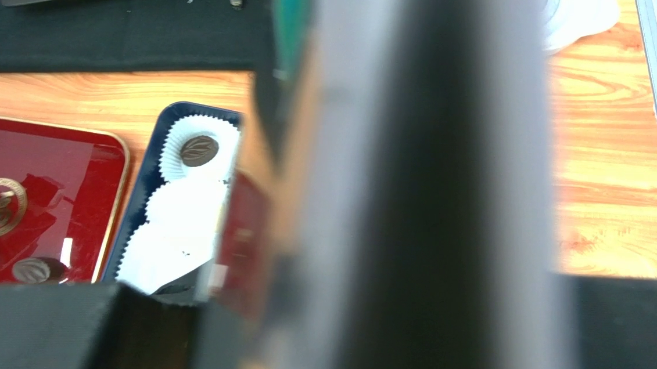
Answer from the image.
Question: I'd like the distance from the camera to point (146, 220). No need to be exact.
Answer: 32 centimeters

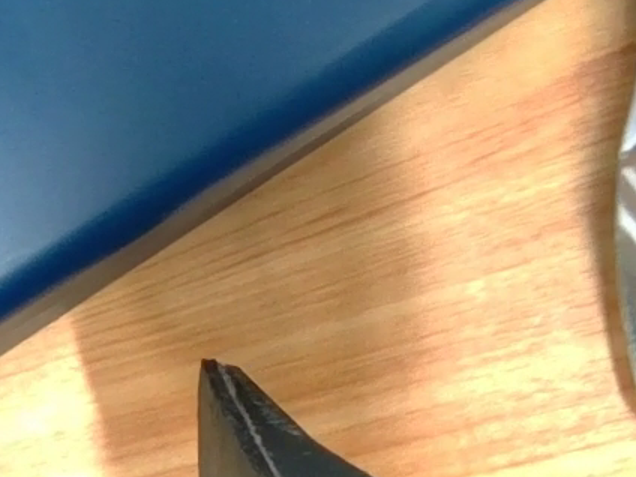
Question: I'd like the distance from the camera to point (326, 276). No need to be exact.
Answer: 17 centimeters

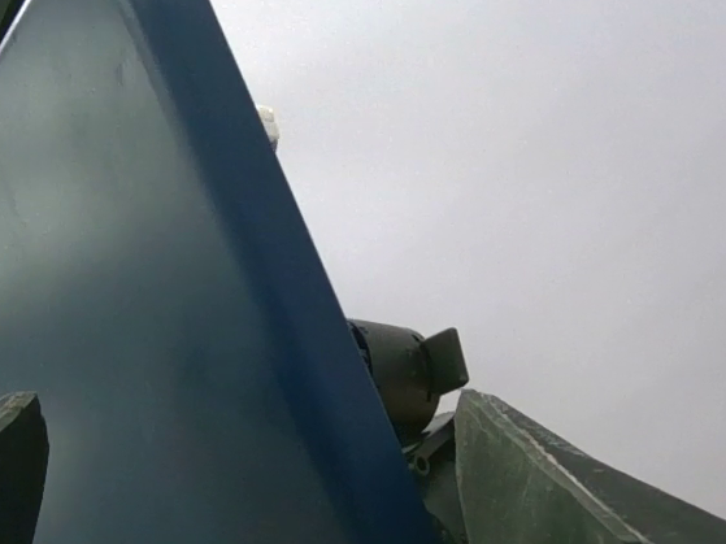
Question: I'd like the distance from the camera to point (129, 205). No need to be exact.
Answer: 15 centimeters

